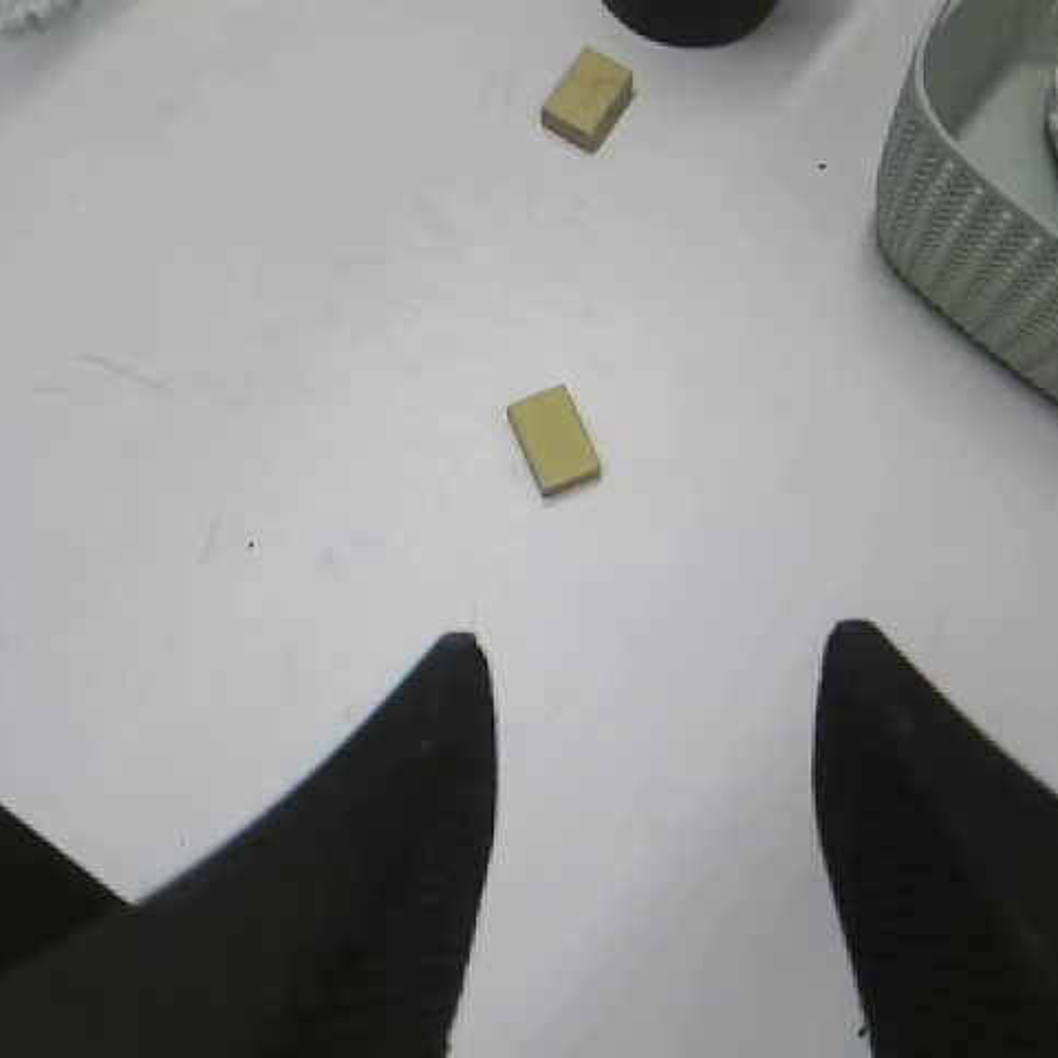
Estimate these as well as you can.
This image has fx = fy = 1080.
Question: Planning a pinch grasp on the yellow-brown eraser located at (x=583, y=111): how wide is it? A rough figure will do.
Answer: 0.02 m

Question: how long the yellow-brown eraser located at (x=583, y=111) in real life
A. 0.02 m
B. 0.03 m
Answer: B

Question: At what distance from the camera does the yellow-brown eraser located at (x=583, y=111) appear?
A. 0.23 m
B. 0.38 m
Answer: B

